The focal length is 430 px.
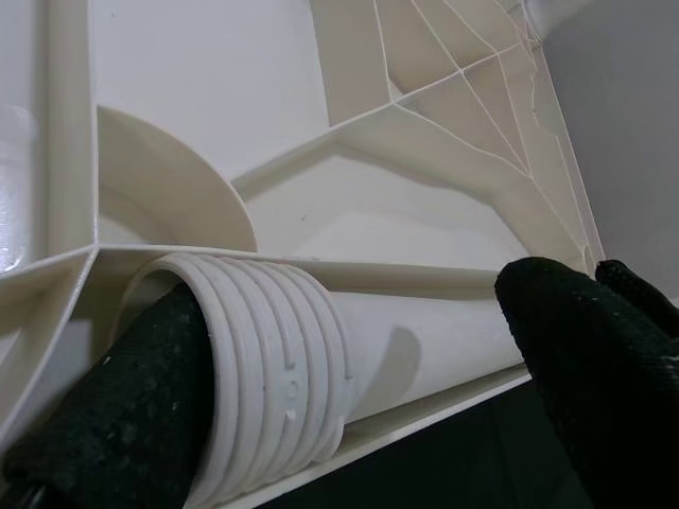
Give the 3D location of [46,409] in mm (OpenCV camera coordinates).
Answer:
(-49, 25, 71)

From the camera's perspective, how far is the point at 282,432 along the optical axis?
0.249 ft

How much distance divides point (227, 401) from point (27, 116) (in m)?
0.08

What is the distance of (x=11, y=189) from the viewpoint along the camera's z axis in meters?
0.09

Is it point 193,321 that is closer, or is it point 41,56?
point 193,321

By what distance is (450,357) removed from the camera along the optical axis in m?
0.14

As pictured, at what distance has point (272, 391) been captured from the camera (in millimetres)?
73

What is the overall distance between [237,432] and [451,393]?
0.10m

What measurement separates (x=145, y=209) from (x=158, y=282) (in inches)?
1.78

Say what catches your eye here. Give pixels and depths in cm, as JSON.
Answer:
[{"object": "loose leg", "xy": [351, 351], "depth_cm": 8.7}]

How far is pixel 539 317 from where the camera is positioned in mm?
83

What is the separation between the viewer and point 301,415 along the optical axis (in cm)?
7.7

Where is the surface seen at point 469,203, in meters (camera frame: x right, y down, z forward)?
(0.066, -0.029, 0.237)

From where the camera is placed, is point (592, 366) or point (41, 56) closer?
point (592, 366)

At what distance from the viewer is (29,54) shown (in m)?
0.10

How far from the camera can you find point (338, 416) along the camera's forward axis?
0.09m
